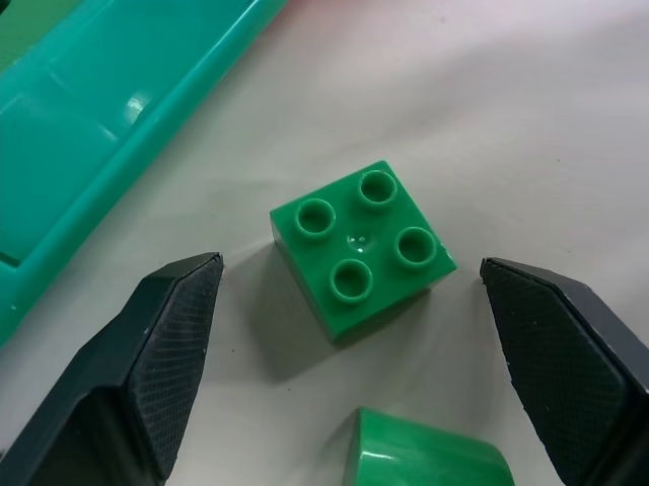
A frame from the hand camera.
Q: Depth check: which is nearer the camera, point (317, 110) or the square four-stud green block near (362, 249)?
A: The square four-stud green block near (362, 249).
